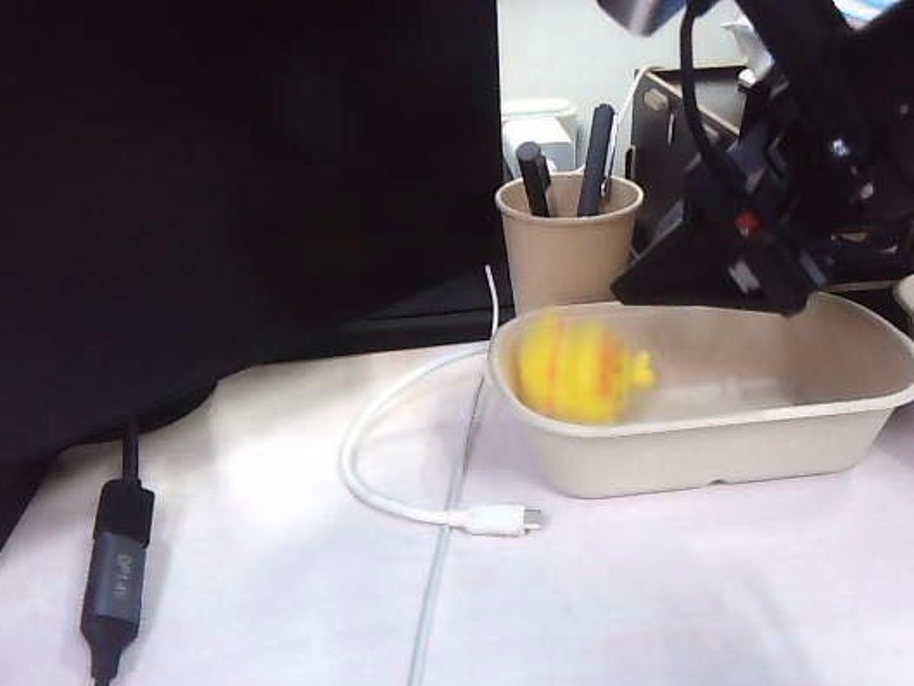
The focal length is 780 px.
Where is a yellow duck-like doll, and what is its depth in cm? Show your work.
Pixel: (581, 367)
Edge pixels: (516, 357), (651, 386)
Apparent size = sqrt((651 - 516)^2 + (386 - 357)^2) = 138 px
Real size ≈ 6.6 cm
Distance from the camera = focal length * real size / apparent size = 780 * 6.6 / 138 = 37.3 cm
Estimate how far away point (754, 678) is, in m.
0.260
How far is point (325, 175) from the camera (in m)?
0.340
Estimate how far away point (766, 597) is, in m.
0.290
